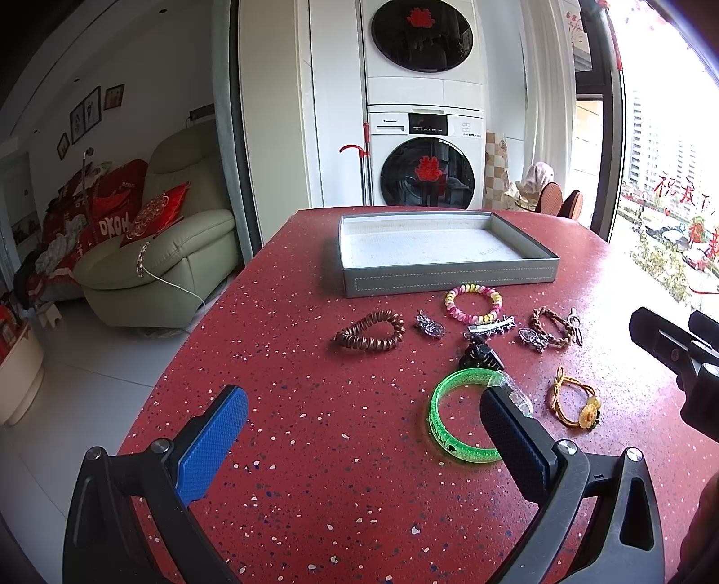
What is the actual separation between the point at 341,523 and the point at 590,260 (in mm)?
546

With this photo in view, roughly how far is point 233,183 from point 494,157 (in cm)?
134.4

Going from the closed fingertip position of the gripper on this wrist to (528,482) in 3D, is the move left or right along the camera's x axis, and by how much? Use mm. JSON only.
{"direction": "right", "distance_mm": 51}

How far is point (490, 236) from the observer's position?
1.487 ft

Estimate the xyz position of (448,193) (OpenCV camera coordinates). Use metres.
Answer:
(0.448, -0.595, 1.321)

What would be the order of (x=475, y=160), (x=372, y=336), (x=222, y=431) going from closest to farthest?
(x=222, y=431) < (x=372, y=336) < (x=475, y=160)

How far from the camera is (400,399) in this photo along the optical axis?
19.8 centimetres

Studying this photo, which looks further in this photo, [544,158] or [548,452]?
[544,158]

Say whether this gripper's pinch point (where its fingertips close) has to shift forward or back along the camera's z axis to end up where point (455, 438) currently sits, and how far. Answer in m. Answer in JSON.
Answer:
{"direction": "forward", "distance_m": 0.021}

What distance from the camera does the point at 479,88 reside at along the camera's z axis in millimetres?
973

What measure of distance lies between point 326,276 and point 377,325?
0.127 metres

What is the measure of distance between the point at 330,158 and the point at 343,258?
120.1cm

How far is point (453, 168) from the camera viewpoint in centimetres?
124.1

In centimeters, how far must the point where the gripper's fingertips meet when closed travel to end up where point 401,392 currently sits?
8.4

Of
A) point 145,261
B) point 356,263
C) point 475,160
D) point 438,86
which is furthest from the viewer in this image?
point 475,160

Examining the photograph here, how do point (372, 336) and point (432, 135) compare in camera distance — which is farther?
point (432, 135)

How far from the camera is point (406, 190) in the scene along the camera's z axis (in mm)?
1331

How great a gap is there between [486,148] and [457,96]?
33.6cm

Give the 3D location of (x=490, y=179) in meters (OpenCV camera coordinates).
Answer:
(0.709, -0.711, 1.308)

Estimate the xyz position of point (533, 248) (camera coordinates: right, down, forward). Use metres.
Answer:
(0.264, -0.091, 0.365)

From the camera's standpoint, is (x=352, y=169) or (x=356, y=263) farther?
(x=352, y=169)

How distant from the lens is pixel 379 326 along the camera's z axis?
270mm

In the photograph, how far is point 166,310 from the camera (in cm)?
94.2

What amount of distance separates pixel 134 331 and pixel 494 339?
1629 mm

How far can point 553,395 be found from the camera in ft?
0.565

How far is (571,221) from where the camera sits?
575 millimetres

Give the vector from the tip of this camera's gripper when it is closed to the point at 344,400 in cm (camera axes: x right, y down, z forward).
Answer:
(-1.3, 3.5, 6.9)
